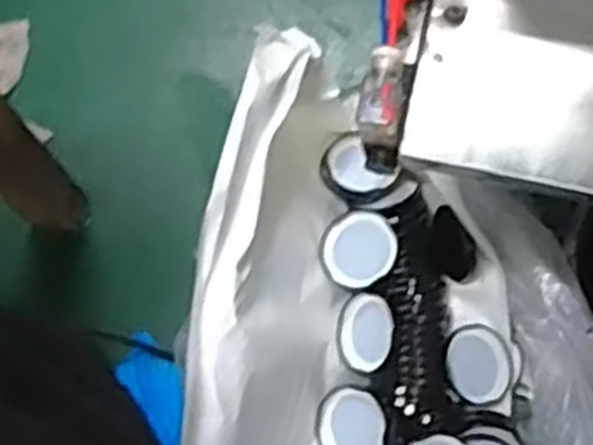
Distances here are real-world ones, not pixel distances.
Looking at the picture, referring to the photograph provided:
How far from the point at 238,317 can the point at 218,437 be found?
0.081m

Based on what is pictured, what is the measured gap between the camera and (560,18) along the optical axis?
0.524 meters

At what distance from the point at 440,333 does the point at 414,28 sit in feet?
0.957

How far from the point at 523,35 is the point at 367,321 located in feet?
0.985

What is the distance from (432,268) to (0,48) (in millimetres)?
479

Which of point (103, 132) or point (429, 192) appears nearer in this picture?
point (429, 192)

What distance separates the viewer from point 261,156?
2.130ft

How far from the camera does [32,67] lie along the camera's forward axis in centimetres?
90.6

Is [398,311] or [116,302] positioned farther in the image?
[116,302]

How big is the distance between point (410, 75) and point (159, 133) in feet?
1.350

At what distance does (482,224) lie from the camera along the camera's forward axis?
0.710 meters

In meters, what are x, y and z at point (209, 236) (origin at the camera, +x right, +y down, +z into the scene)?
(-0.058, 0.009, 0.615)

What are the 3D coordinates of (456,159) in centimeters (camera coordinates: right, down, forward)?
(9.0, -3.5, 50.2)

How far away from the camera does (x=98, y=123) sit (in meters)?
0.884

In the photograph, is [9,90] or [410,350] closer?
[410,350]

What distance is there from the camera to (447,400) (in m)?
0.711

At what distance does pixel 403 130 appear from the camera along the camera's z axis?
0.502 m

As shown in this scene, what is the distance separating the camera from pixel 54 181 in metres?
0.750

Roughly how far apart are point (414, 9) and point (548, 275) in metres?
0.261

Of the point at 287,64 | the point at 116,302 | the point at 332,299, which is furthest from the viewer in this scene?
the point at 116,302

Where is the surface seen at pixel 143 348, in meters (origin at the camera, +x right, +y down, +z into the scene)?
(-0.125, 0.104, 0.758)

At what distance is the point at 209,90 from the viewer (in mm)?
892

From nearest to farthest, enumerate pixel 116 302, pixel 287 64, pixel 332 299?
pixel 287 64 < pixel 332 299 < pixel 116 302
